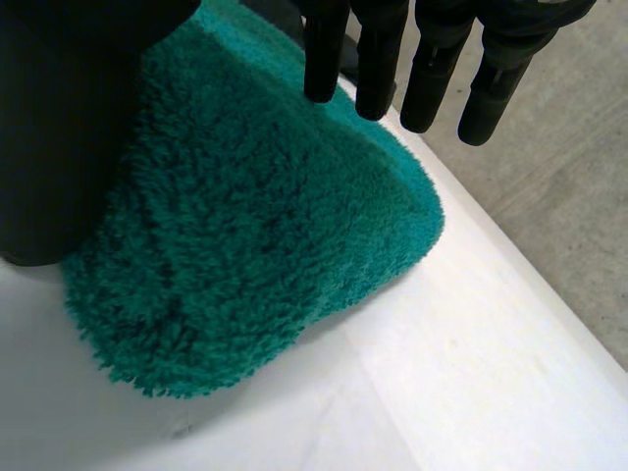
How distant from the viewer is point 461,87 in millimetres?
683

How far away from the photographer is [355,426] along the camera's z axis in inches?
4.92

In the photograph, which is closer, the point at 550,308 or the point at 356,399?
the point at 356,399

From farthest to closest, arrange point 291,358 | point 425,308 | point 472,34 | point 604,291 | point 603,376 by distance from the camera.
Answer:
point 472,34 → point 604,291 → point 603,376 → point 425,308 → point 291,358

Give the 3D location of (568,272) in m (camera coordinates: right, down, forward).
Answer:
(0.379, 0.059, 0.562)

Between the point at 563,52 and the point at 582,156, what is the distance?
0.166 meters

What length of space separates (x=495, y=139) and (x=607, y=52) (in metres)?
0.182

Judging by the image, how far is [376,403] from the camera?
0.138 m

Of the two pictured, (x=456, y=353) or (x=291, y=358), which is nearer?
(x=291, y=358)

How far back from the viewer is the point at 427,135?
0.717 m

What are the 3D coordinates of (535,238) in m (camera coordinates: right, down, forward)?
(0.347, 0.010, 0.594)

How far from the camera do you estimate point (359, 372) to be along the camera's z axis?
144 millimetres

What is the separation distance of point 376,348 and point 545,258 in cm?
53.5

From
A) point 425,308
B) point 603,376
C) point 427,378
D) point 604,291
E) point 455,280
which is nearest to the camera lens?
point 427,378

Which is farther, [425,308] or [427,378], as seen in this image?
[425,308]

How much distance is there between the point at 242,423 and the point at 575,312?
60.6 centimetres

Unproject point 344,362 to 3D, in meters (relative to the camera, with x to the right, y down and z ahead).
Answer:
(0.013, 0.048, 0.143)

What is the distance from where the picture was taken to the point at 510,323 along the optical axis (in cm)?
29.9

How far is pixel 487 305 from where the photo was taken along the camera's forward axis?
0.953 feet

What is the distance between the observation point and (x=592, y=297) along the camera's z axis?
542 mm

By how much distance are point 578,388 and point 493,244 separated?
0.646ft

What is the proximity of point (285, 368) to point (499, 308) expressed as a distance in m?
0.243

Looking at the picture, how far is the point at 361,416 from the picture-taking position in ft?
0.425
